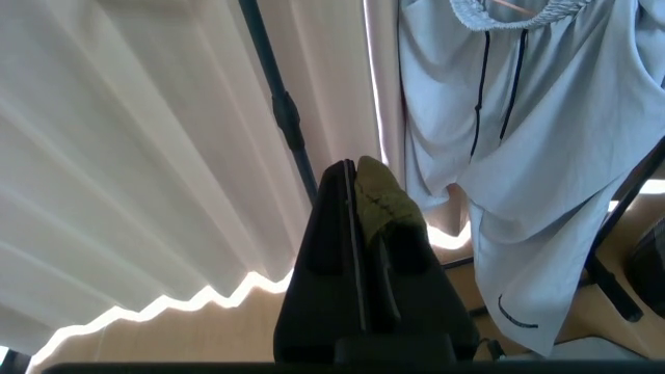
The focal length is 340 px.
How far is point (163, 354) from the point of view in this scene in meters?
1.178

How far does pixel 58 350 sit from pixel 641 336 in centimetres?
191.1

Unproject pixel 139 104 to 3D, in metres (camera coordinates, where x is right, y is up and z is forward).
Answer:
(-0.354, 0.152, 0.625)

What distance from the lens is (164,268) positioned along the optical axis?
109.3cm

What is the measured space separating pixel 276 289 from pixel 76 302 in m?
0.675

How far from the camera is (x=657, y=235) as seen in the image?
884mm

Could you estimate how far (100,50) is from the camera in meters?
0.534

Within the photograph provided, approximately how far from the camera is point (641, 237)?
1008 millimetres

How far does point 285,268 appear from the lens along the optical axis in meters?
1.218

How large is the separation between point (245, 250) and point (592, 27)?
0.994m

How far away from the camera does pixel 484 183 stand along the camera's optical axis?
21.87 inches

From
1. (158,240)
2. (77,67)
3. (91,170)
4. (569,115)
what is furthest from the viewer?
(158,240)

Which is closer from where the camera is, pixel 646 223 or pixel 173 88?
pixel 173 88

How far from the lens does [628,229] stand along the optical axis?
1056 millimetres

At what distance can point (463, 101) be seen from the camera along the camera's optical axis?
0.544 m

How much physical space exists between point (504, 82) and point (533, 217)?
8.56 inches

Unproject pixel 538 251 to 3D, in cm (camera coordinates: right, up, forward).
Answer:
(34.0, -10.7, 54.6)

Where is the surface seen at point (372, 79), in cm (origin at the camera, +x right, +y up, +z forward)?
(8.3, 20.9, 66.2)

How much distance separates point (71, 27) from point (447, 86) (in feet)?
2.022

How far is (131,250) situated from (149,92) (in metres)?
0.592

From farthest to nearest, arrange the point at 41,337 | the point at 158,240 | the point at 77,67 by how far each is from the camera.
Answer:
the point at 41,337
the point at 158,240
the point at 77,67

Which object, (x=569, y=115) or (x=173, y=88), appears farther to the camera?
(x=173, y=88)
